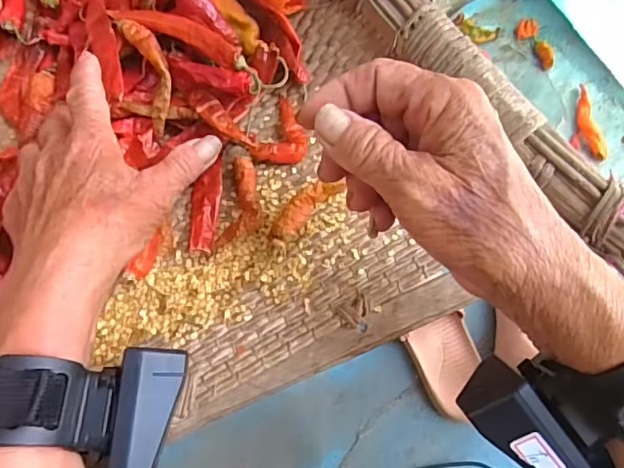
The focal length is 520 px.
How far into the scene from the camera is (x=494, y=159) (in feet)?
0.622

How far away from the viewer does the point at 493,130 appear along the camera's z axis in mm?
194

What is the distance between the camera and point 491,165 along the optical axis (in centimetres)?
18.9

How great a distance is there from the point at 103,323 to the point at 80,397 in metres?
0.088

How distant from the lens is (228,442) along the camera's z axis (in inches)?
26.67

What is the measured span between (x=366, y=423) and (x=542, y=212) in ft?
1.782

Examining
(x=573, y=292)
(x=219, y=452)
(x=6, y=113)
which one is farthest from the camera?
(x=219, y=452)

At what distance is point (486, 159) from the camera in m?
0.189

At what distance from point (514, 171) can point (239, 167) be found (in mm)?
208

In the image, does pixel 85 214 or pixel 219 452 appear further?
pixel 219 452

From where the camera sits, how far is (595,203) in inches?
11.29

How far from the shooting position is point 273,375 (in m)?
0.301

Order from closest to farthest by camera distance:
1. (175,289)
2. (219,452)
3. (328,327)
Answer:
(328,327) → (175,289) → (219,452)

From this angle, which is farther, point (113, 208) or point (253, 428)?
point (253, 428)

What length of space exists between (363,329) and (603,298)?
0.495 ft

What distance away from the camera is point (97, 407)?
0.254 meters

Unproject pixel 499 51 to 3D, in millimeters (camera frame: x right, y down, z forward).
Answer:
(324, -315, 865)

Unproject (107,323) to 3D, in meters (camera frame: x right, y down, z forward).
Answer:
(-0.124, 0.054, 0.335)

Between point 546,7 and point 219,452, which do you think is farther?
point 546,7

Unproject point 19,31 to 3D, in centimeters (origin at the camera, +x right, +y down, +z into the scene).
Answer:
(-21.6, -15.1, 40.7)

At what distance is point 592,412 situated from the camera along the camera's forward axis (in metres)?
0.207

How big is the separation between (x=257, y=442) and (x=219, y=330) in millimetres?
415

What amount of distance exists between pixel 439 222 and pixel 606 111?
0.801 metres
